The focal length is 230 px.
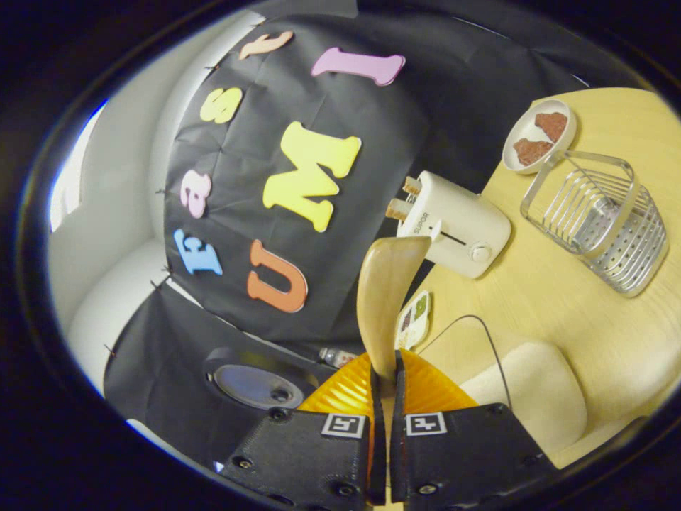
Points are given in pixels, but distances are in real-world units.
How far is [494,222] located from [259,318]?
99.3cm

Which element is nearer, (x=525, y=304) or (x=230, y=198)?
(x=525, y=304)

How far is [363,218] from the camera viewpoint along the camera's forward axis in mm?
680

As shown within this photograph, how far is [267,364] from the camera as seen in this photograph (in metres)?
0.321

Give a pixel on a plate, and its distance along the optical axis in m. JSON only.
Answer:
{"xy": [538, 135], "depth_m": 0.257}

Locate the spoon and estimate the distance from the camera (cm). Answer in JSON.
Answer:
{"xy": [385, 290], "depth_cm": 8.8}

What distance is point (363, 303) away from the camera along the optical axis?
9.0 cm

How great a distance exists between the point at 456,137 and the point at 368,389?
2.191 ft

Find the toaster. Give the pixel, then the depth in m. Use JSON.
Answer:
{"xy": [453, 226], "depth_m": 0.292}

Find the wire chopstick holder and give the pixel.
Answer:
[598, 224]

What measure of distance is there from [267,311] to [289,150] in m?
0.741

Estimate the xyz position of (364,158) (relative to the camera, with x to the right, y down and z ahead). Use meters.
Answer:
(0.060, -0.317, 0.597)

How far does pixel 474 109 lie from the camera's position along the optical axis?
42.3 centimetres

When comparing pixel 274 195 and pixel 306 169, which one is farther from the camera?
pixel 274 195

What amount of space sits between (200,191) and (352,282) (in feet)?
2.591

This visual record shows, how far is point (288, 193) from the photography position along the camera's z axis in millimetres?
725

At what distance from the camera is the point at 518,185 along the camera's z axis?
328 millimetres

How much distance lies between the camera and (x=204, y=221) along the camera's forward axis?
0.869m

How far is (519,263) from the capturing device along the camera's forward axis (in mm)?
255

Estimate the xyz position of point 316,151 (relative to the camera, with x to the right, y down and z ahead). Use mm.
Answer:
(-89, -365, 638)
